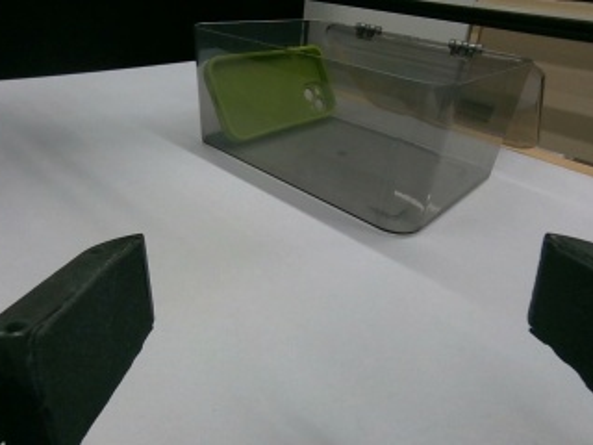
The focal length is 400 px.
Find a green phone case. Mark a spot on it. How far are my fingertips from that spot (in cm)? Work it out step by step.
Where the fingertips would meet: at (337, 245), depth: about 11.2 cm
Green phone case: at (271, 89), depth: about 28.7 cm
Ahead = object depth - fingertip depth = 28.7 - 11.2 = 17.5 cm
Right of the fingertips: about -3.3 cm
Down from the fingertips: about -10.1 cm
Distance = sqrt(ahead^2 + right^2 + down^2) = sqrt(17.5^2 + (-3.3)^2 + (-10.1)^2) = 20.5 cm
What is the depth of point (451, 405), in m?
0.162
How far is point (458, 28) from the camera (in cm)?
136.0
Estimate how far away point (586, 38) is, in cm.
91.3
